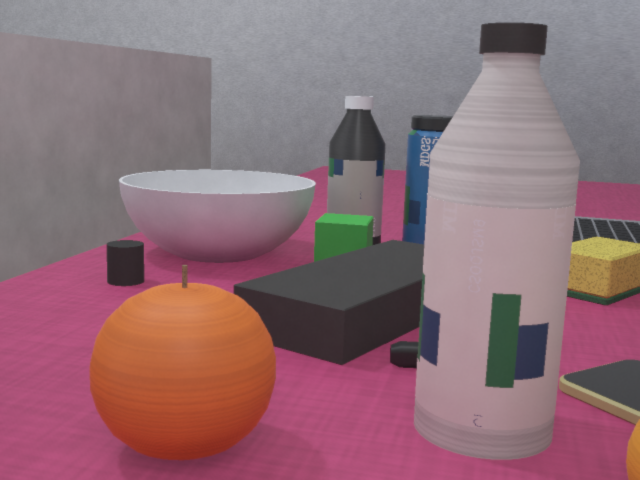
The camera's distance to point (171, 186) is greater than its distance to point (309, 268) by 0.263 metres.
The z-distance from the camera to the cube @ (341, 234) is 0.695 metres.
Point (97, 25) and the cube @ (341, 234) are 4.212 metres apart.
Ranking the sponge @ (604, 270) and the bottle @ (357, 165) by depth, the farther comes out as the bottle.
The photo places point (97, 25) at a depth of 4.483 metres.
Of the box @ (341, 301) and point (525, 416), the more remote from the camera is the box @ (341, 301).
